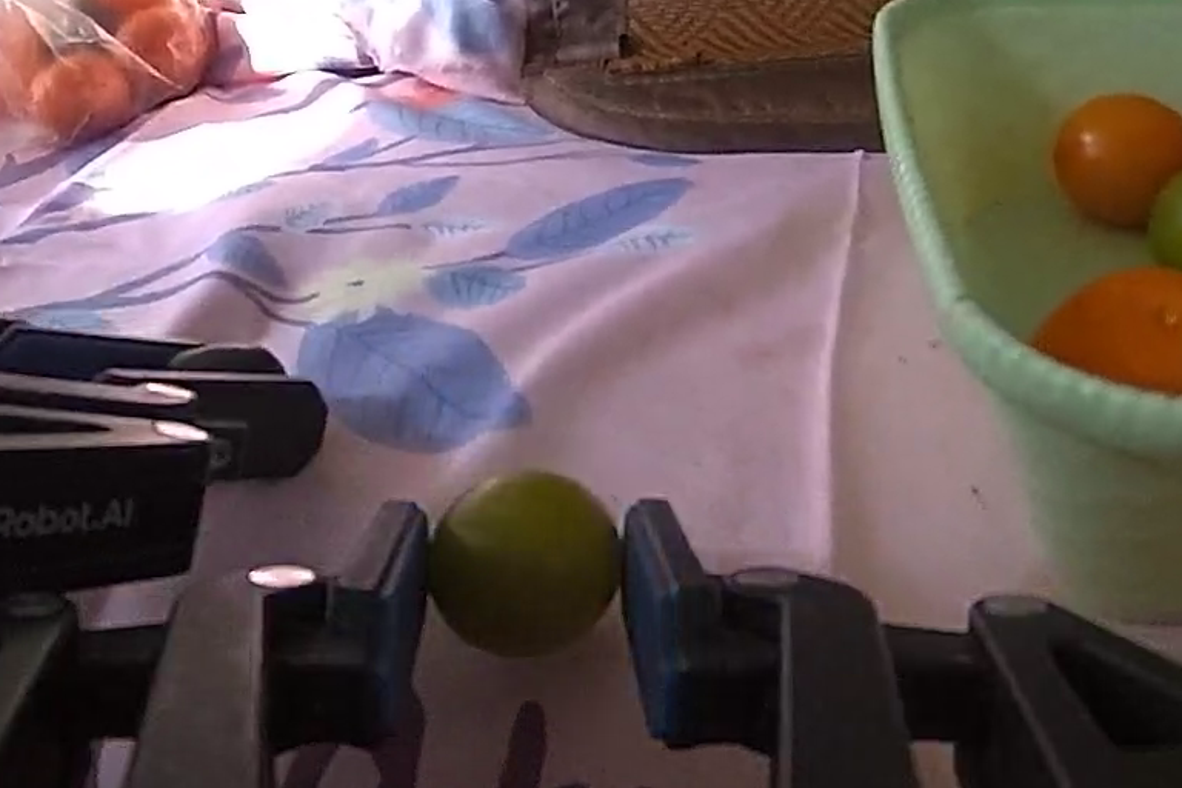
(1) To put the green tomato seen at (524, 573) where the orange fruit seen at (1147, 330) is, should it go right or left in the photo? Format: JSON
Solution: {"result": "right"}
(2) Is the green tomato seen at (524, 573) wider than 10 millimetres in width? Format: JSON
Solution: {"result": true}
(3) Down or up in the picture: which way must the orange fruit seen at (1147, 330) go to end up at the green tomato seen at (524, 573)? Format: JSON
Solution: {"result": "down"}
